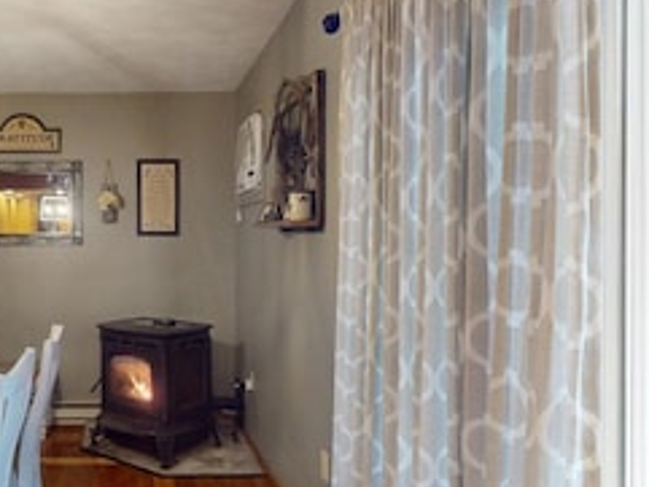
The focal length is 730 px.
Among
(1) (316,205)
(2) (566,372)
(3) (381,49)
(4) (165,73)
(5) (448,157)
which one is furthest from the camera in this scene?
(4) (165,73)

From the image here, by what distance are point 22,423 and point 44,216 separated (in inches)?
124

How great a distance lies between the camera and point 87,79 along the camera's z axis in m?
4.81

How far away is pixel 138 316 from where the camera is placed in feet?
17.1

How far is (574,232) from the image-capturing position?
4.61 feet

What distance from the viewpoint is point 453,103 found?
1748mm

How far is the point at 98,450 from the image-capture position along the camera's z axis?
4.30 meters

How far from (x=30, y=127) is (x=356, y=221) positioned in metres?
3.70

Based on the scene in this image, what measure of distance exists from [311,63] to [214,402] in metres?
2.39

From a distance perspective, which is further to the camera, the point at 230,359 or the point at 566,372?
the point at 230,359

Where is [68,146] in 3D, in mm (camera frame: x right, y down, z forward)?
(-1882, -728, 5153)

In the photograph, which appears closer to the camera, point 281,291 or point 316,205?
point 316,205

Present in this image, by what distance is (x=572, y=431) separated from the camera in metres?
1.38

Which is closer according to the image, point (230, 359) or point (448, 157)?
point (448, 157)

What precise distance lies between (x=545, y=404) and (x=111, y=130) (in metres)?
4.46

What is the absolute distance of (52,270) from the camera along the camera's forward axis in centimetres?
508

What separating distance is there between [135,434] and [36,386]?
176cm

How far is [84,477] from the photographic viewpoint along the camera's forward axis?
3836 mm

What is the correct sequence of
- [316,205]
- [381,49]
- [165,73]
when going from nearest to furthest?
1. [381,49]
2. [316,205]
3. [165,73]

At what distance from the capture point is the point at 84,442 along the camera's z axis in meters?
4.45

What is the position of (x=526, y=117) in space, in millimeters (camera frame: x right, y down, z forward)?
(338, -220, 1482)

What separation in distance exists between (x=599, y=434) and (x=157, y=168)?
4.38 meters

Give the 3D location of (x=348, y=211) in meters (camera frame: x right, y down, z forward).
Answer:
(0.05, -0.09, 2.26)
